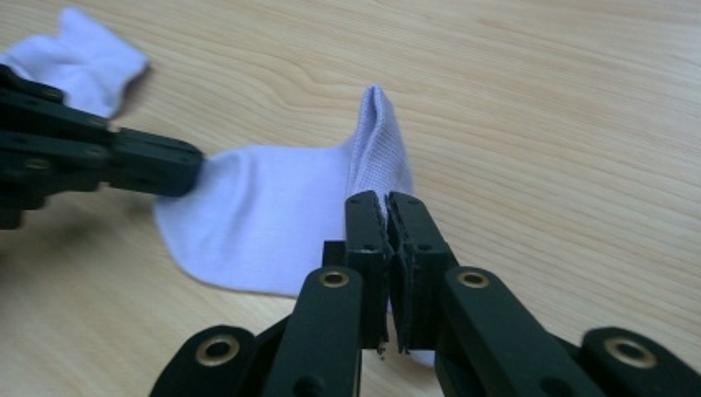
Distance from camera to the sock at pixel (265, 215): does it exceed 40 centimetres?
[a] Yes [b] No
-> [b] No
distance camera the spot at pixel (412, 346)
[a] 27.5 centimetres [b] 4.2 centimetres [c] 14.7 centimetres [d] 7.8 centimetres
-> [d] 7.8 centimetres
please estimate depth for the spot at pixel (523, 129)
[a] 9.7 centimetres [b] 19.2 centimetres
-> [b] 19.2 centimetres
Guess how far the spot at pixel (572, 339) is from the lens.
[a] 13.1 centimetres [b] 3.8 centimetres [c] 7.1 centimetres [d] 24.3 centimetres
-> [a] 13.1 centimetres
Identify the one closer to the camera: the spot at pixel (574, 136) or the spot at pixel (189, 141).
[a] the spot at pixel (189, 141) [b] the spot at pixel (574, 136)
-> [b] the spot at pixel (574, 136)
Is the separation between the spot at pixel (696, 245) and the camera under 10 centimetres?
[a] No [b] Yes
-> [a] No
